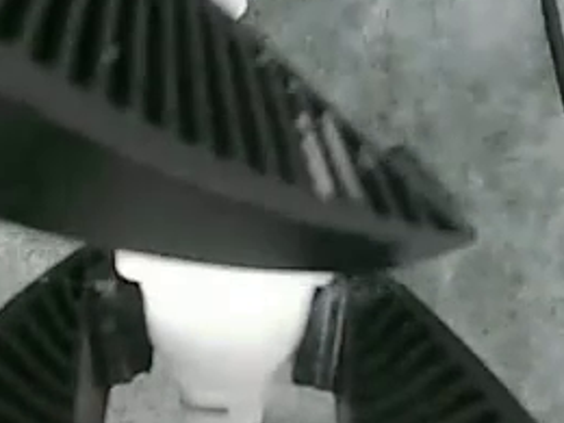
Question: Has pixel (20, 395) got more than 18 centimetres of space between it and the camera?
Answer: No.

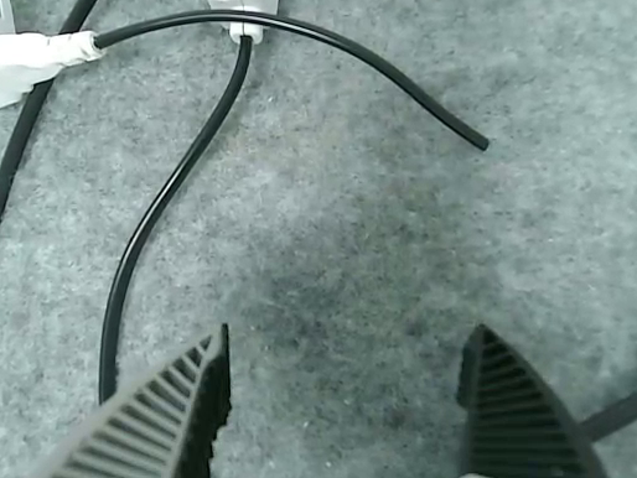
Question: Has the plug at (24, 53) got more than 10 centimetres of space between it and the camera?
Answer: Yes.

